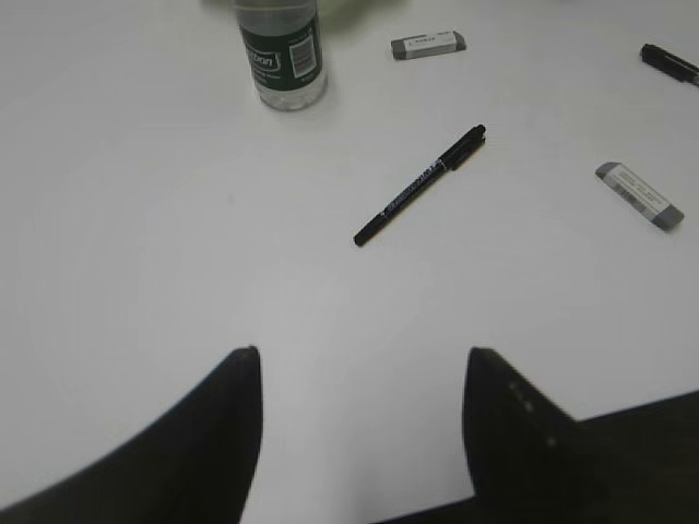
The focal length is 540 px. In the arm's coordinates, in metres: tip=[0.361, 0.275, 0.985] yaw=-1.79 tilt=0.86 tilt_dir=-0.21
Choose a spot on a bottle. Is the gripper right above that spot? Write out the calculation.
Bottle: at (280, 32)
Going straight down, the gripper lands at: (359, 481)
Gap right in the picture ~ -0.054 m
Gap up in the picture ~ 0.277 m
Picture right, in the arm's axes = (cos(yaw), sin(yaw)) = (cos(-1.79), sin(-1.79)) = (-0.217, -0.976)
Picture up, in the arm's axes = (-sin(yaw), cos(yaw)) = (0.976, -0.217)
Move = gap right * picture right + gap up * picture up = -0.054 * (-0.217, -0.976) + 0.277 * (0.976, -0.217) = (0.282, -0.007) m
Goal = tip + move = (0.361, 0.275) + (0.282, -0.007) = (0.643, 0.268) m
Length of the move = sqrt(0.282**2 + (-0.007)**2) = 0.282 m
Lined up (within 0.02 m)? 0.282 >= 0.02, so no
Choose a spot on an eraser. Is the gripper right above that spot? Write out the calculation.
Eraser: at (442, 43)
Going straight down, the gripper lands at: (359, 481)
Gap right in the picture ~ 0.071 m
Gap up in the picture ~ 0.339 m
Picture right, in the arm's axes = (cos(yaw), sin(yaw)) = (cos(-1.79), sin(-1.79)) = (-0.217, -0.976)
Picture up, in the arm's axes = (-sin(yaw), cos(yaw)) = (0.976, -0.217)
Move = gap right * picture right + gap up * picture up = 0.071 * (-0.217, -0.976) + 0.339 * (0.976, -0.217) = (0.315, -0.143) m
Goal = tip + move = (0.361, 0.275) + (0.315, -0.143) = (0.676, 0.132) m
Length of the move = sqrt(0.315**2 + (-0.143)**2) = 0.346 m
Lined up (within 0.02 m)? 0.346 >= 0.02, so no
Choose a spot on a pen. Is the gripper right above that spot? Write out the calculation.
Pen: at (472, 141)
Going straight down, the gripper lands at: (359, 481)
Gap right in the picture ~ 0.086 m
Gap up in the picture ~ 0.234 m
Picture right, in the arm's axes = (cos(yaw), sin(yaw)) = (cos(-1.79), sin(-1.79)) = (-0.217, -0.976)
Picture up, in the arm's axes = (-sin(yaw), cos(yaw)) = (0.976, -0.217)
Move = gap right * picture right + gap up * picture up = 0.086 * (-0.217, -0.976) + 0.234 * (0.976, -0.217) = (0.210, -0.135) m
Goal = tip + move = (0.361, 0.275) + (0.210, -0.135) = (0.571, 0.140) m
Length of the move = sqrt(0.210**2 + (-0.135)**2) = 0.250 m
Lined up (within 0.02 m)? 0.250 >= 0.02, so no
